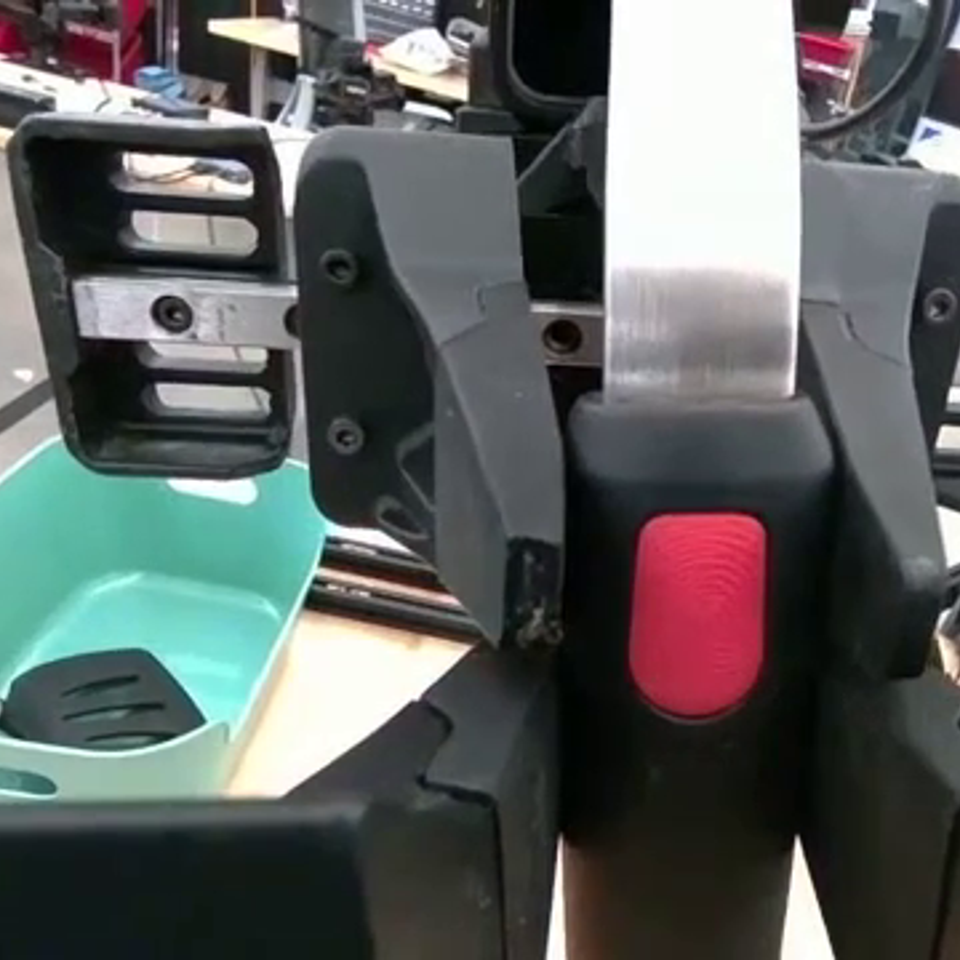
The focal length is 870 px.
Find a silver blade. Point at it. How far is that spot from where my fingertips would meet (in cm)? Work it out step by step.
Where the fingertips would meet: pixel (673, 638), depth ~ 11.0 cm
Silver blade: pixel (702, 142), depth ~ 7.8 cm
Forward = object depth - fingertip depth = 7.8 - 11.0 = -3.2 cm
Right of the fingertips ~ 0.0 cm
Down from the fingertips ~ -5.0 cm
Straight-line distance = sqrt(forward**2 + right**2 + down**2) = sqrt((-3.2)**2 + 0.0**2 + (-5.0)**2) = 5.9 cm
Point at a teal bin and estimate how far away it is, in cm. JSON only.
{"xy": [92, 561], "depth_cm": 59.4}
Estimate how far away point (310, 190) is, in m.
0.12
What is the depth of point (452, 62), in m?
3.43
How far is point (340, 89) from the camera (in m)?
2.23
